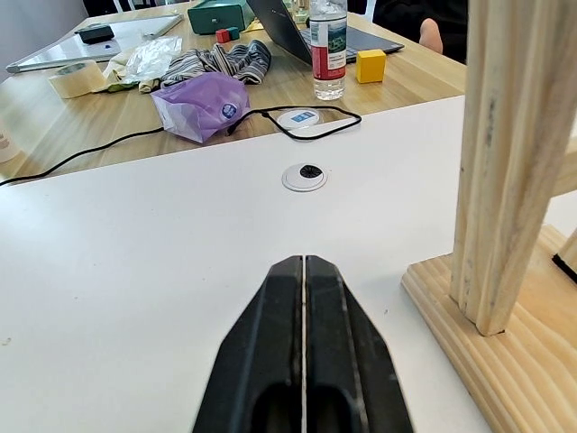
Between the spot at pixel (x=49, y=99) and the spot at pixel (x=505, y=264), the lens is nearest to the spot at pixel (x=505, y=264).
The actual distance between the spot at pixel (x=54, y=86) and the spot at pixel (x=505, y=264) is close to 37.1 inches.
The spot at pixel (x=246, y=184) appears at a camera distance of 13.7 inches.
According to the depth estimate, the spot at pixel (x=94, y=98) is 24.7 inches from the camera.
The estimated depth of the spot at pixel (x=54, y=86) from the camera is 25.7 inches.
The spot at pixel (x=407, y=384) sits 7.3 inches from the camera.
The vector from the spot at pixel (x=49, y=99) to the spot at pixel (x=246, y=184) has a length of 26.3 inches.
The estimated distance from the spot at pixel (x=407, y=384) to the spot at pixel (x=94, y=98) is 32.2 inches.
